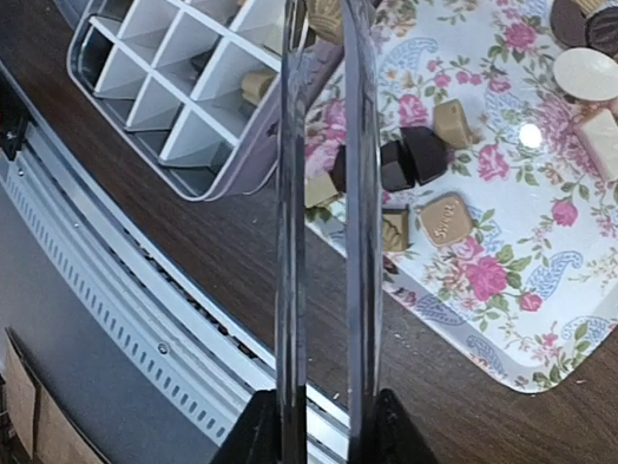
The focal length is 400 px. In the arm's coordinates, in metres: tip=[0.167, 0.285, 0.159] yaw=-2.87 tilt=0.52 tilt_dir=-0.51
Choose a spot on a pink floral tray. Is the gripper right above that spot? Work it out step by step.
Pink floral tray: at (565, 248)
Spot straight below the gripper: (324, 406)
Error right in the picture ≈ 0.086 m
Error up in the picture ≈ 0.014 m
Picture right, in the arm's axes = (cos(yaw), sin(yaw)) = (cos(-2.87), sin(-2.87)) = (-0.963, -0.268)
Picture up, in the arm's axes = (-sin(yaw), cos(yaw)) = (0.268, -0.963)
Move = error right × picture right + error up × picture up = 0.086 × (-0.963, -0.268) + 0.014 × (0.268, -0.963) = (-0.079, -0.037) m
Goal = tip + move = (0.167, 0.285) + (-0.079, -0.037) = (0.088, 0.248) m
Distance to move = √((-0.079)² + (-0.037)²) = 0.087 m
Lined up (within 0.02 m)? 0.087 ≥ 0.02, so no
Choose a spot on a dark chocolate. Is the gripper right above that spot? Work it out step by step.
Dark chocolate: at (610, 34)
Spot straight below the gripper: (324, 406)
Error right in the picture ≈ 0.112 m
Error up in the picture ≈ 0.129 m
Picture right, in the arm's axes = (cos(yaw), sin(yaw)) = (cos(-2.87), sin(-2.87)) = (-0.963, -0.268)
Picture up, in the arm's axes = (-sin(yaw), cos(yaw)) = (0.268, -0.963)
Move = error right × picture right + error up × picture up = 0.112 × (-0.963, -0.268) + 0.129 × (0.268, -0.963) = (-0.073, -0.154) m
Goal = tip + move = (0.167, 0.285) + (-0.073, -0.154) = (0.094, 0.131) m
Distance to move = √((-0.073)² + (-0.154)²) = 0.170 m
Lined up (within 0.02 m)? 0.170 ≥ 0.02, so no
